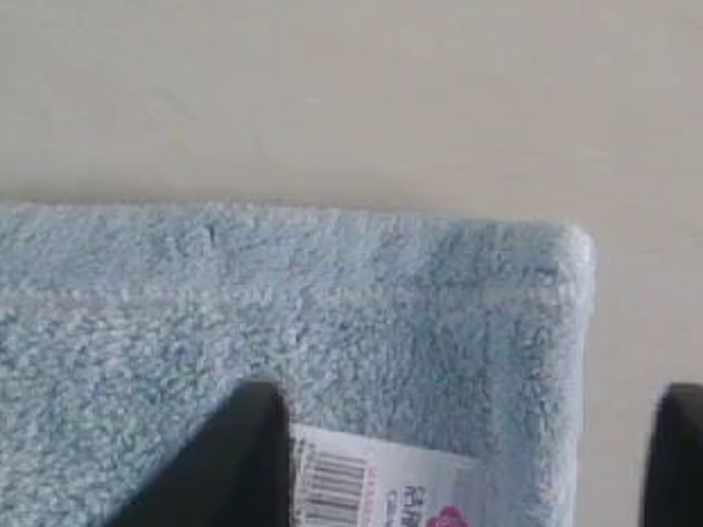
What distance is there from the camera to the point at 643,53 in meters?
0.269

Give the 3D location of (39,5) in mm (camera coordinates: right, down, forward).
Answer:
(-72, -60, 266)

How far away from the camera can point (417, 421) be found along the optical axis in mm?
248

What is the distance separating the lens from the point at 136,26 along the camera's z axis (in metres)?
0.266

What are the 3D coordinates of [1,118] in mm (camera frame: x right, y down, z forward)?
(-78, -33, 260)

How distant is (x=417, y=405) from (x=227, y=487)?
0.512 ft

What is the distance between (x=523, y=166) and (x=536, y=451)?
0.216 feet

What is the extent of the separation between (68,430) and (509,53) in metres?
0.131

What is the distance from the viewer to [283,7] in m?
0.268

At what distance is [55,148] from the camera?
0.849ft

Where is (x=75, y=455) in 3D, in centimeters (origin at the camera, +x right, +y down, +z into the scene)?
(-5.6, 3.9, 24.5)

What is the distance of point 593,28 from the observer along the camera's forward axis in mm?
269

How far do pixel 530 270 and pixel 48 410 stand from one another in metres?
0.107

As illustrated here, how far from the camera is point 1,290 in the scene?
0.824ft

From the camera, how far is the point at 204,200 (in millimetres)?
257

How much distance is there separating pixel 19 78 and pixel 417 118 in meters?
0.091

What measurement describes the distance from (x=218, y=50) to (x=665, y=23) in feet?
0.363

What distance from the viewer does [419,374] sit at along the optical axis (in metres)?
0.250
